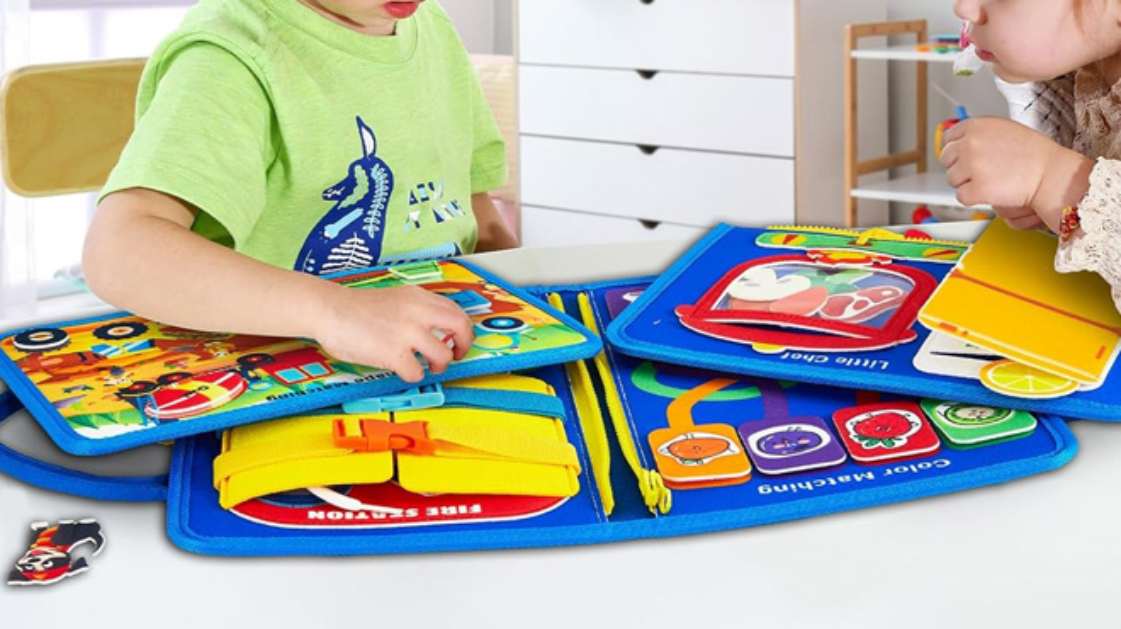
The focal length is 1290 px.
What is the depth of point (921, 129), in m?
2.436
